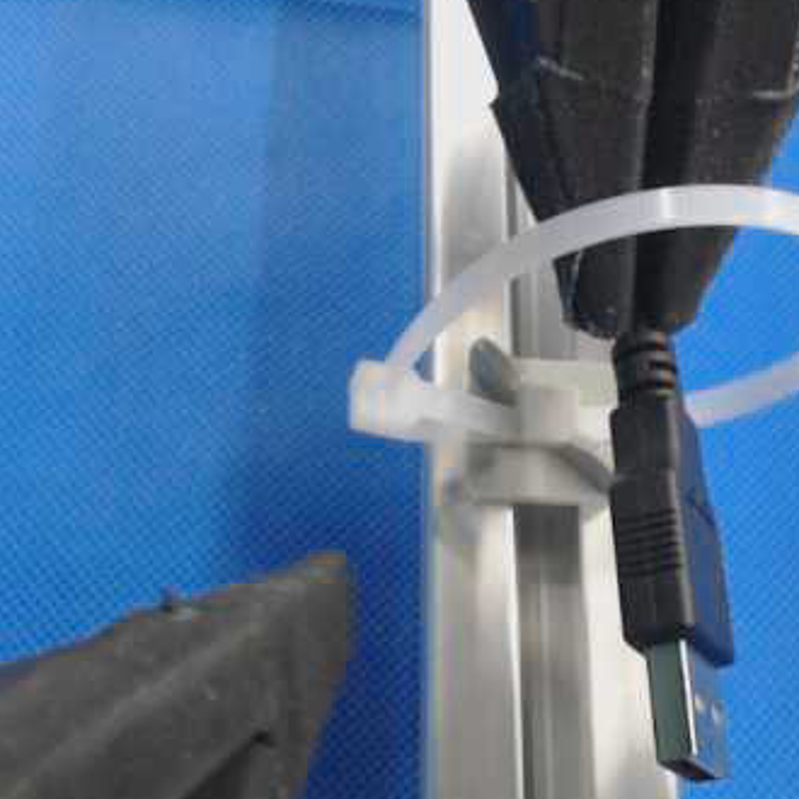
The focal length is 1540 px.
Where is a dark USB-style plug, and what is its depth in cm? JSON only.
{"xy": [674, 594], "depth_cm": 14.5}
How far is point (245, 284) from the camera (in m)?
0.23
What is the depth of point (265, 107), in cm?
24.3
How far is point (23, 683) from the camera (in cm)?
10.0
